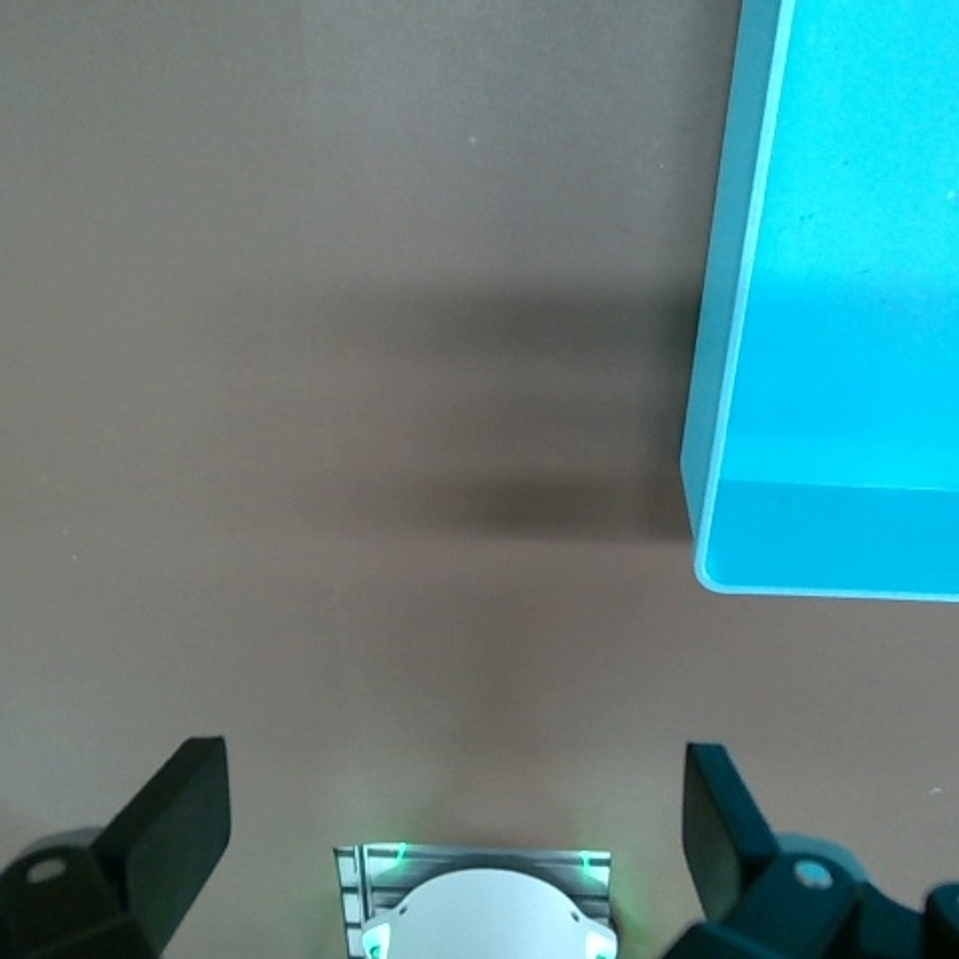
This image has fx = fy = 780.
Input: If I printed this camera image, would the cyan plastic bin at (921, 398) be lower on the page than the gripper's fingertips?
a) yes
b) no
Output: b)
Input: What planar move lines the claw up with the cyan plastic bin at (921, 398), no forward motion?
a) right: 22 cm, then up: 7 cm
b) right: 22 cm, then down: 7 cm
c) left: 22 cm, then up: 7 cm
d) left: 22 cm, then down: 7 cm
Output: a)
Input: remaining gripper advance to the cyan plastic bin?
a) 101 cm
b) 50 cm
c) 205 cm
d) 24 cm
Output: d)
